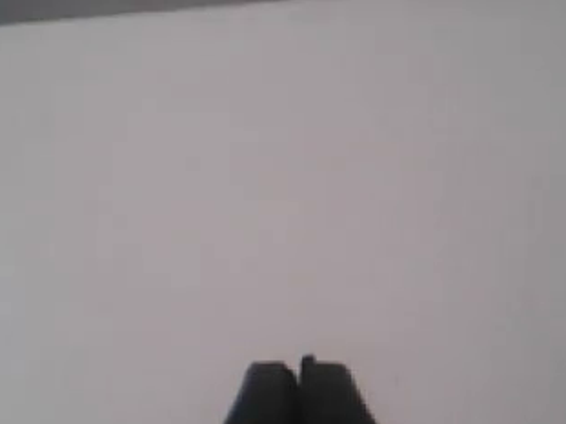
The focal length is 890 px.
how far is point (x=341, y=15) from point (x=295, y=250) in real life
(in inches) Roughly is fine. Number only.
13

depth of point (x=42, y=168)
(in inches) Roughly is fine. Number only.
21

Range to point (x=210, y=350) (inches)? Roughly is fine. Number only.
15

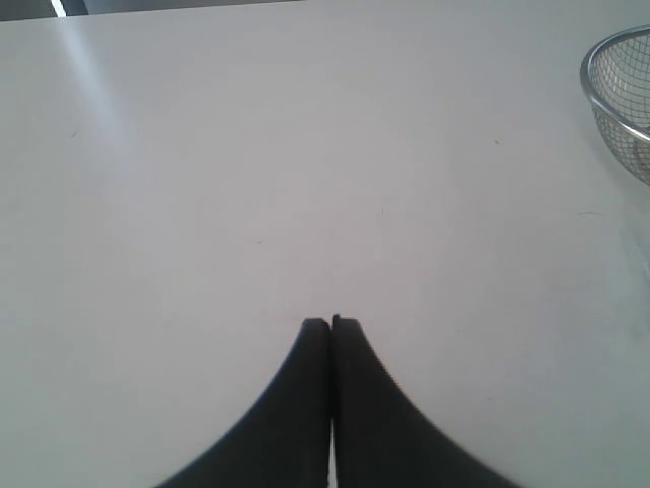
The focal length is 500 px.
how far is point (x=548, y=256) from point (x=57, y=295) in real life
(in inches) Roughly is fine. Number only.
12

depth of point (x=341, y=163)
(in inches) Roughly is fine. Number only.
15

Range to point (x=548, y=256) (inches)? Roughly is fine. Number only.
12

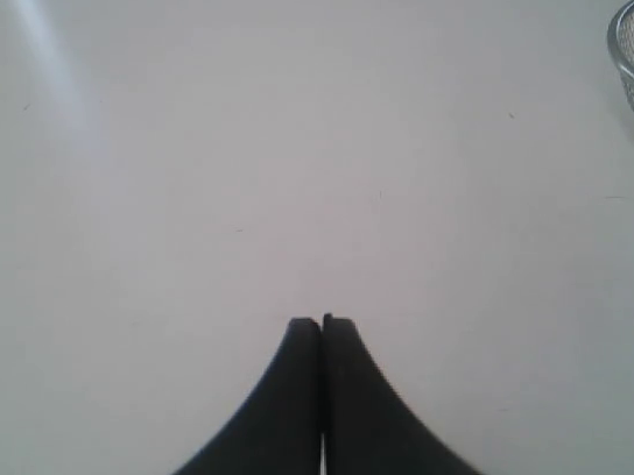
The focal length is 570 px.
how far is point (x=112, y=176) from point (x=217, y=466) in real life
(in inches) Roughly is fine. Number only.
13

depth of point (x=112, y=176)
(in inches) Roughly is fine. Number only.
15

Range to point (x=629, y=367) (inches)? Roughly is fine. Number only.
10

